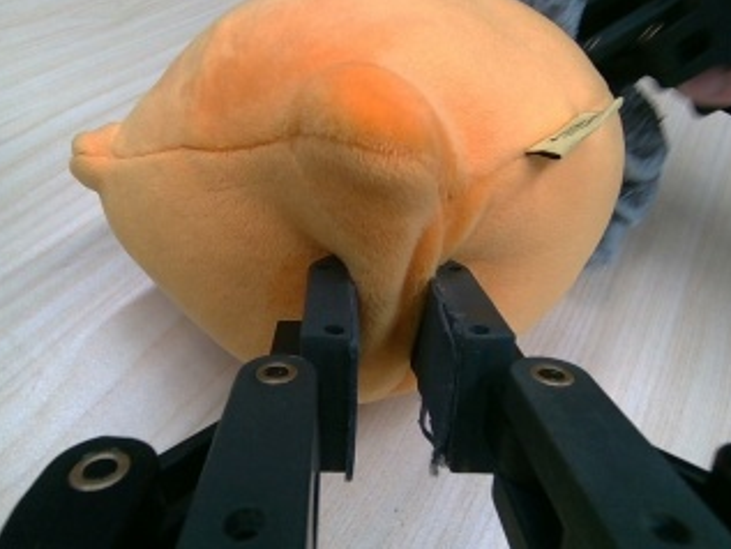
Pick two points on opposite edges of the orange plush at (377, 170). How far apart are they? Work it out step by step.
Physical size ≈ 12.1 cm
Edge pixels: (196, 322), (552, 24)
Apparent size = sqrt((552 - 196)^2 + (322 - 24)^2) = 464 px
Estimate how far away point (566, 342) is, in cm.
18.9
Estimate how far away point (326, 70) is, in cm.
8.8
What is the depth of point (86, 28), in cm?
25.9
